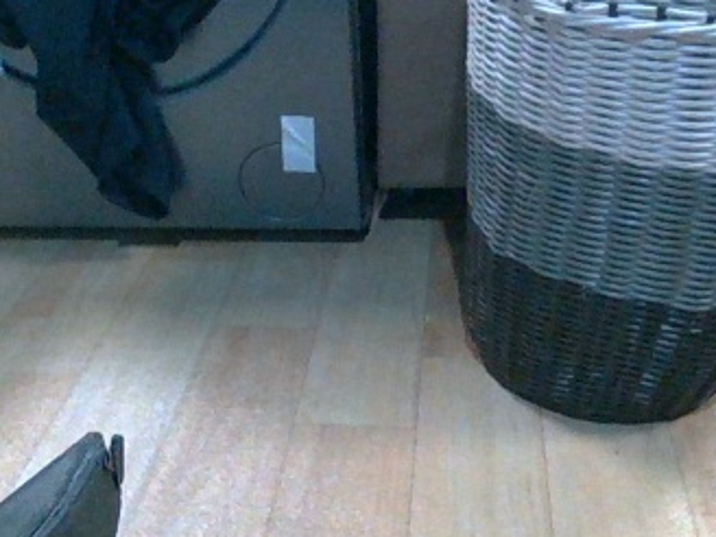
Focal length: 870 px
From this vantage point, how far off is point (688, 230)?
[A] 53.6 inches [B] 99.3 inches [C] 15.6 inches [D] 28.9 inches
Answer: [D]
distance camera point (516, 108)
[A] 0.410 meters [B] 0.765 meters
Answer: [B]
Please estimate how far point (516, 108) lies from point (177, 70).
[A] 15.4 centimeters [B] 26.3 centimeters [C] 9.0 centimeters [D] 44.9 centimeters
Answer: [D]
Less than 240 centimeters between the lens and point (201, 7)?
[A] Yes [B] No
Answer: [A]
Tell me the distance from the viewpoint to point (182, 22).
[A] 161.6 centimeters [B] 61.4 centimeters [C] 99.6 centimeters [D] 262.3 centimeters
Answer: [C]
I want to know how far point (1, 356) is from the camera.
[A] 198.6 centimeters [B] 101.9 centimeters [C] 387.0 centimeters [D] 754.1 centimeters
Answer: [B]
